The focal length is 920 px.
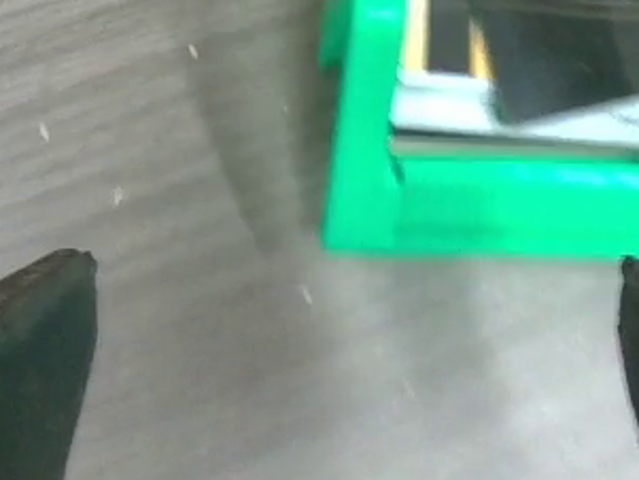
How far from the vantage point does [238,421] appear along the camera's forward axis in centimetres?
23.5

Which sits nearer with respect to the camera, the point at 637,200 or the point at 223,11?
the point at 637,200

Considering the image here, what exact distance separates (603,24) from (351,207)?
87mm

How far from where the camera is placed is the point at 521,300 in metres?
0.24

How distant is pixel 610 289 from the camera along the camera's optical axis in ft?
0.81

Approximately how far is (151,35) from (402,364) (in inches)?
4.25

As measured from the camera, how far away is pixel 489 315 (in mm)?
243

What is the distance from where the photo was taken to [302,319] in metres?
0.24

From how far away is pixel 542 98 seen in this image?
0.23m

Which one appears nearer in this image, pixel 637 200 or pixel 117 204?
pixel 637 200

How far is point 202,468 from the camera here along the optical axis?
0.764 ft

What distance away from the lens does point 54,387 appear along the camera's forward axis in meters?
0.14

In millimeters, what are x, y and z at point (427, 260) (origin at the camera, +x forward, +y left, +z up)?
(243, -29, -5)

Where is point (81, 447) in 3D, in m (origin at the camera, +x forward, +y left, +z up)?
(0.230, 0.057, -0.050)

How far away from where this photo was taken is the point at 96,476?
9.07 inches

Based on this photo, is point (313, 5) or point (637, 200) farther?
point (313, 5)

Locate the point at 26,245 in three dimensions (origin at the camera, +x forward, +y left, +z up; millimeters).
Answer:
(233, 72, -1)

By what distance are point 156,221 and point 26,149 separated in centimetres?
3.7

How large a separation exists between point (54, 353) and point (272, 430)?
107 mm

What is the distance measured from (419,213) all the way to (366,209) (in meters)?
0.01

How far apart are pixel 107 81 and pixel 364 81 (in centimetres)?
8.8
